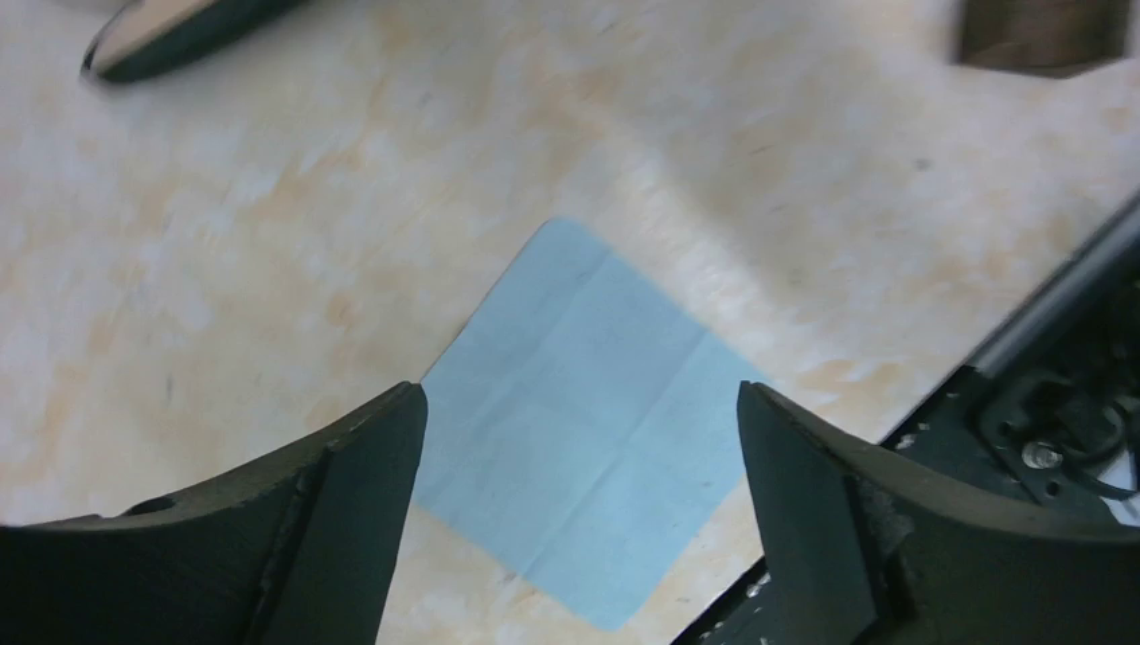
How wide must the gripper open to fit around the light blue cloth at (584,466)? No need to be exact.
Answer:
about 137 mm
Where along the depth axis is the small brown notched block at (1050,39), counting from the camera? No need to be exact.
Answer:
about 248 mm
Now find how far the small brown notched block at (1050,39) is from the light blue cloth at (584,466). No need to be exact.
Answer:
about 274 mm
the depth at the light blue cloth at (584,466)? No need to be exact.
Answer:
about 254 mm
